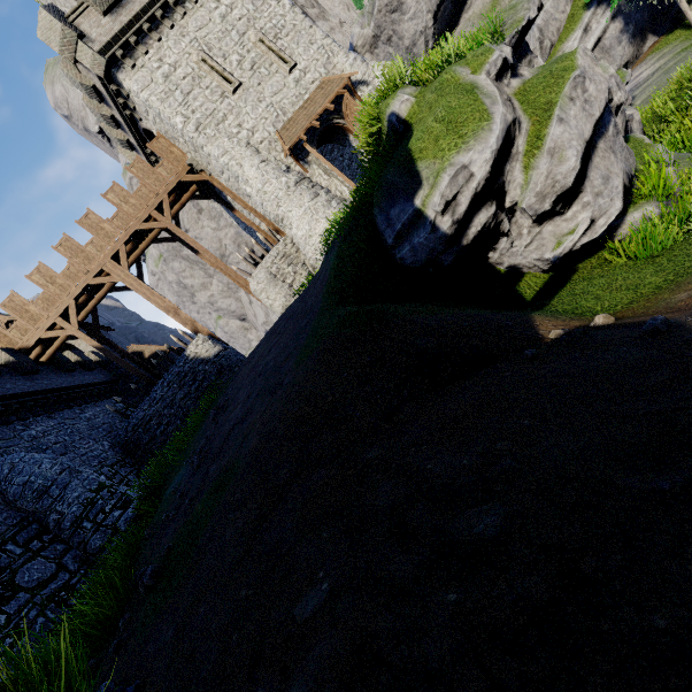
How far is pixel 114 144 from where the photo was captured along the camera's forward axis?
63.2m

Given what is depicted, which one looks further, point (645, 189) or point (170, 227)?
point (170, 227)

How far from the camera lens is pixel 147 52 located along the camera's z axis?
61.3 feet

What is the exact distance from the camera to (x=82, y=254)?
20530 millimetres

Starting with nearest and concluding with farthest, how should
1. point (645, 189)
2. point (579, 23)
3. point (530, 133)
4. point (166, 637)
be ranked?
point (166, 637)
point (530, 133)
point (645, 189)
point (579, 23)

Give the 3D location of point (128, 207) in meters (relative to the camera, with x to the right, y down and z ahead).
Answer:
(-12.67, -8.05, 21.18)

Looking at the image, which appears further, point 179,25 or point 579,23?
point 579,23

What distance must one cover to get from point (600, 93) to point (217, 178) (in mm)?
20595

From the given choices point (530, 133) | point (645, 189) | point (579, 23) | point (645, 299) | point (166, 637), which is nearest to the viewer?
point (166, 637)

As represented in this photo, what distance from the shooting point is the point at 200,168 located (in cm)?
2184

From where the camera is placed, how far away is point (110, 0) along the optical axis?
17.7m

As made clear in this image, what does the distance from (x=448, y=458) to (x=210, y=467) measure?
6107 millimetres

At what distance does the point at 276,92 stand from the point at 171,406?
18320 mm

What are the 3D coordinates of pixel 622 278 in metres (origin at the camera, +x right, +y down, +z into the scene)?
(5.04, -1.23, 6.77)

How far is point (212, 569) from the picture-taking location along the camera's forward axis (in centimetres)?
436

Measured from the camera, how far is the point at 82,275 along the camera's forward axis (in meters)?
20.6

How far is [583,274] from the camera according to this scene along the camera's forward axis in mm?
7652

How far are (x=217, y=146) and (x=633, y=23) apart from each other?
81.2ft

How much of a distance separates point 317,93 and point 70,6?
16.9 m

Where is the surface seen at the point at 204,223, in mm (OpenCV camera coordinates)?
(-18833, -16206, 48356)

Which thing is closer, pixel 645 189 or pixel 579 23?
pixel 645 189

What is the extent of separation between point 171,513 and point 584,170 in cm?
1070

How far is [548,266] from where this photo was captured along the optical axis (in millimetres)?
7867
